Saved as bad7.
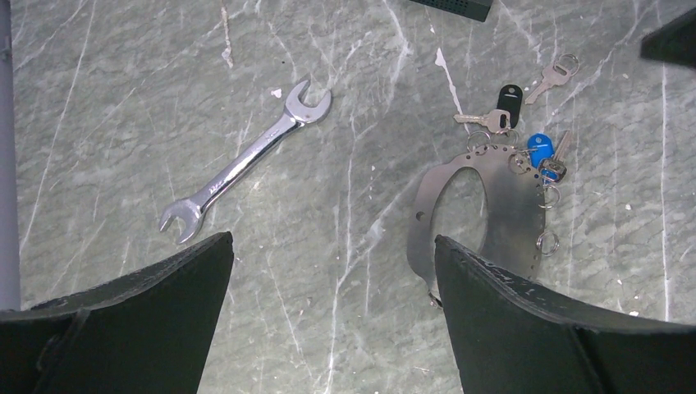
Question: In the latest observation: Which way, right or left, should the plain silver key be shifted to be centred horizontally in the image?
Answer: left

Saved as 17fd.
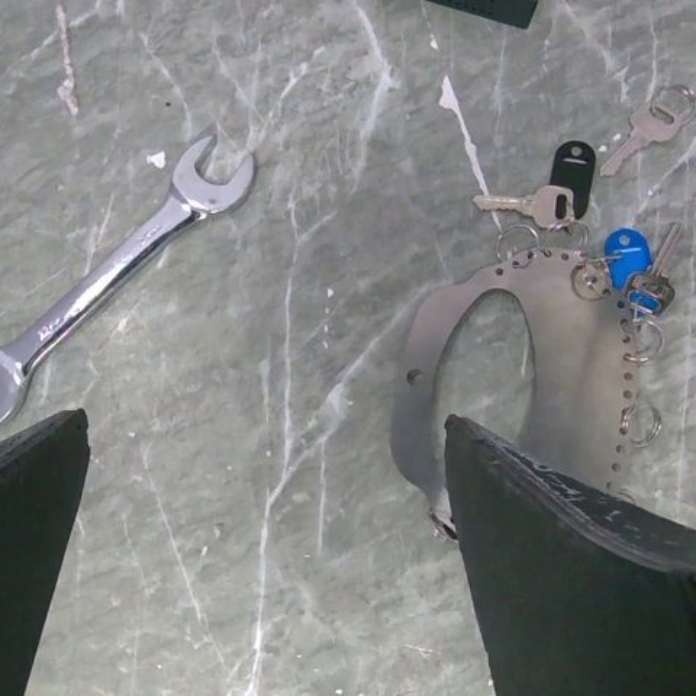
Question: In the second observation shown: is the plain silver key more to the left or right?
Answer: right

